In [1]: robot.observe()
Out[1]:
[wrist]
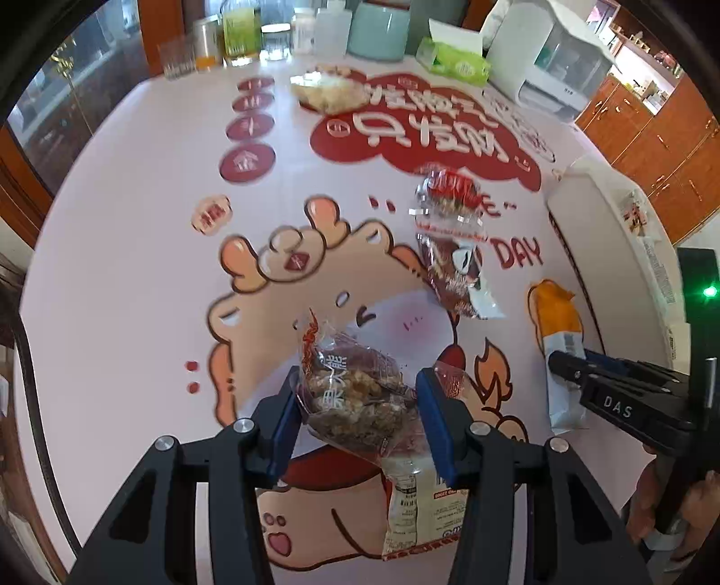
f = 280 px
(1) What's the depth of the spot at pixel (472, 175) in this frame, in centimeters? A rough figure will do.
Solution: 26 cm
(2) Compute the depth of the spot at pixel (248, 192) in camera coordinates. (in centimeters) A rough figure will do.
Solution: 21 cm
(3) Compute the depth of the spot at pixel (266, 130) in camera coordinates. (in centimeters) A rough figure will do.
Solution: 24 cm
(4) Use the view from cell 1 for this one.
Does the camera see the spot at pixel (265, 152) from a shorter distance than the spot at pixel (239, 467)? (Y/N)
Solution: N
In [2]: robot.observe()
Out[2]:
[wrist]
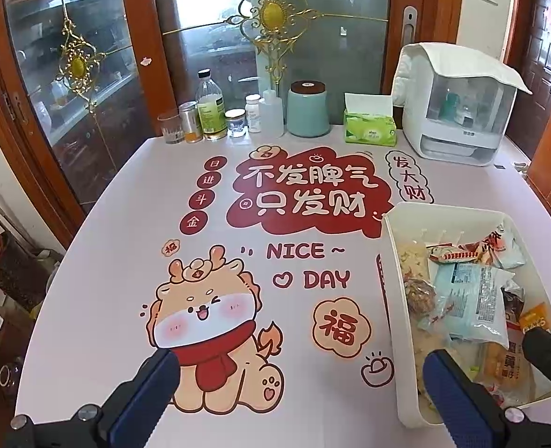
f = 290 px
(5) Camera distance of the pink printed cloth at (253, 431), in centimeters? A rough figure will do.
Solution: 28 cm
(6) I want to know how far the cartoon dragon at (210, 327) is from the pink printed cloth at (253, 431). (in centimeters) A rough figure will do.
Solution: 16 cm
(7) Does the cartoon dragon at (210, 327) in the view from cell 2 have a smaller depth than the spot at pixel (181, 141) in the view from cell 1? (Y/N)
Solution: N
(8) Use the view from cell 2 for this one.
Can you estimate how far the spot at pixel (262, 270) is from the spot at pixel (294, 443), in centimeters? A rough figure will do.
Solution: 26 cm
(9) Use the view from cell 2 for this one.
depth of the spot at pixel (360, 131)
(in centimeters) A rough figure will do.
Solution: 68 cm
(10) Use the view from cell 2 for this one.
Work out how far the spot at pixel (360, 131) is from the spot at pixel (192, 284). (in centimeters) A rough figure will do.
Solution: 53 cm
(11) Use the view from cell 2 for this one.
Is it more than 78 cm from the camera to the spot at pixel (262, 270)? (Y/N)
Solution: N
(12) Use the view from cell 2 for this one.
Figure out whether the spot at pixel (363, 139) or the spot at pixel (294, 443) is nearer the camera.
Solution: the spot at pixel (294, 443)
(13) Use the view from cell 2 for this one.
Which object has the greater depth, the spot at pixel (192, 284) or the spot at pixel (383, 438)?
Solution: the spot at pixel (192, 284)
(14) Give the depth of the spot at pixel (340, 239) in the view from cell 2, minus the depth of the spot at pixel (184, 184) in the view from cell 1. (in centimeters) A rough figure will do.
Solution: 27 cm
